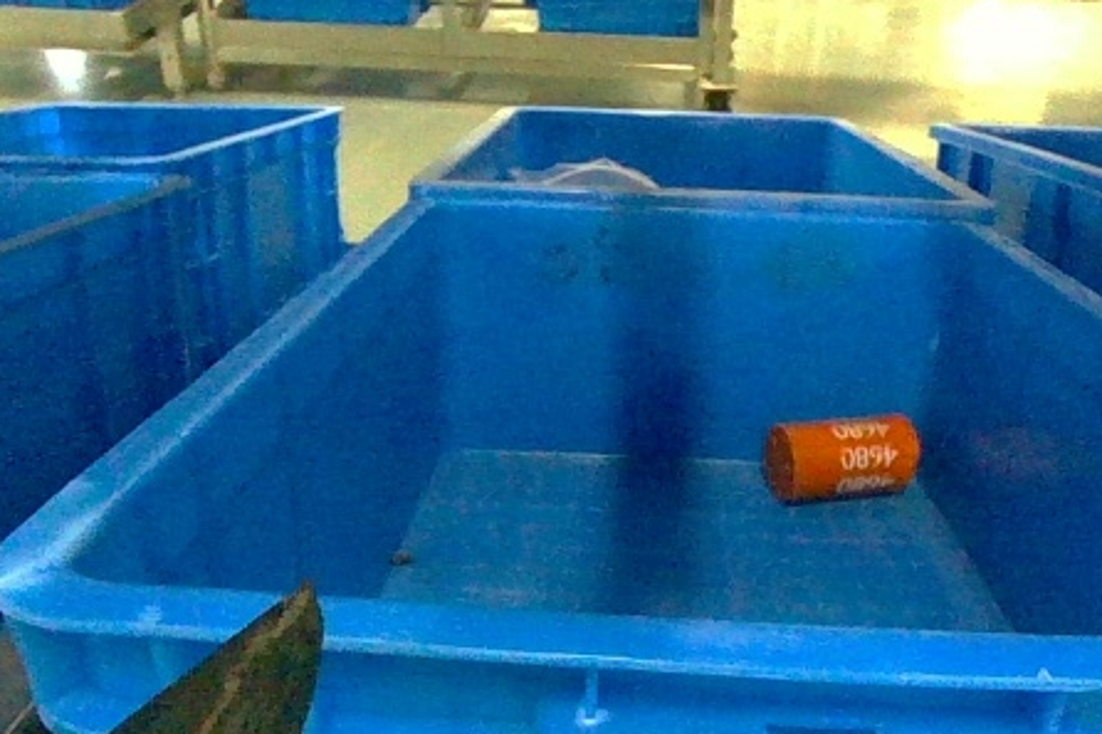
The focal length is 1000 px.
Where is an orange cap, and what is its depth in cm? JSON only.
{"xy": [851, 455], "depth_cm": 55.4}
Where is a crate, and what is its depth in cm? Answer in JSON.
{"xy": [673, 710], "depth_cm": 17.8}
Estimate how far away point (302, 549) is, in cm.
34.5
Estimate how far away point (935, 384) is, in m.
0.567
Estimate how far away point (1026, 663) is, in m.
0.172
